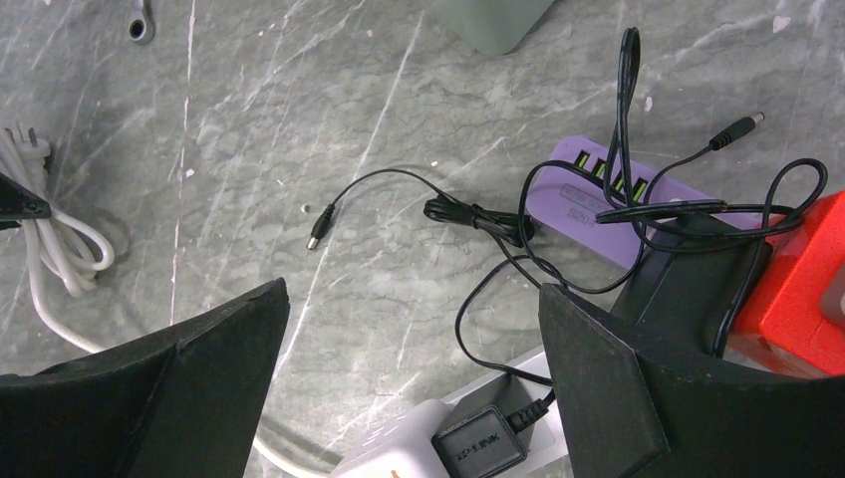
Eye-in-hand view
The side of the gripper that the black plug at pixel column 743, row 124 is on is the right.
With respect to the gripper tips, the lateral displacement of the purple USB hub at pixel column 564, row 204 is 7 centimetres right.
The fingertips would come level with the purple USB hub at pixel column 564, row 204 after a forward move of 7 centimetres.
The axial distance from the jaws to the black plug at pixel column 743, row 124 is 11 centimetres.
